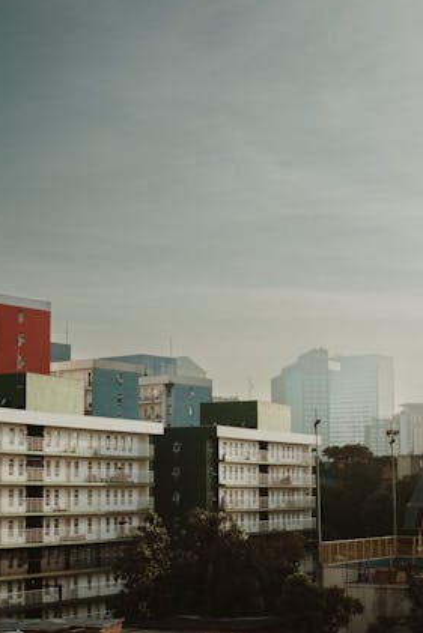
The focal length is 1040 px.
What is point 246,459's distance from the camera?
76.7 m

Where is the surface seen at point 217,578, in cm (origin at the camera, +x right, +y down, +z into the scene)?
(30, 1307, 5150)

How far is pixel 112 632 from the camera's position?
38001mm

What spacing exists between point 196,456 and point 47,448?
1304 centimetres

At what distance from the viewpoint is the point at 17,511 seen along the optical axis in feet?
194

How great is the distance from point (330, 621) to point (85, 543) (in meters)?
24.9

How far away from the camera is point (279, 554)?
54779 mm

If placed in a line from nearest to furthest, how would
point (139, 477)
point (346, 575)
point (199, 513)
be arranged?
point (346, 575) → point (199, 513) → point (139, 477)

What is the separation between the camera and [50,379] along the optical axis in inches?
2578

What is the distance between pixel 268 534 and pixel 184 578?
19.3 m

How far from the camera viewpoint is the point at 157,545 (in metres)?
54.2

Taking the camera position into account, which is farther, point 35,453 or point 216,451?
point 216,451

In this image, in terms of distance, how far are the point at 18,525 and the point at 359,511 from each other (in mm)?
29442

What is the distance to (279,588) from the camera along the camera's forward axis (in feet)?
168

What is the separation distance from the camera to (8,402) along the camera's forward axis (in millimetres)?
63285

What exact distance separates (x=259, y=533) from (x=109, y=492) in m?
13.5

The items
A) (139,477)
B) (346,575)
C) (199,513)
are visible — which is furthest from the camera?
(139,477)

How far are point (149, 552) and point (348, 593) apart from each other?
38.9 feet

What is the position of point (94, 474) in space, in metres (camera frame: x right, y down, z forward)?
(-7.45, 10.06, 65.47)

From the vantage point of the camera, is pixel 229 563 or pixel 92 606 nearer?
pixel 229 563

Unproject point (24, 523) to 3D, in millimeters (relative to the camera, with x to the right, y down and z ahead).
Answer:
(-10934, 12201, 60111)

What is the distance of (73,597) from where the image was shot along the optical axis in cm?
6048

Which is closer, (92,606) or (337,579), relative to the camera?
(337,579)
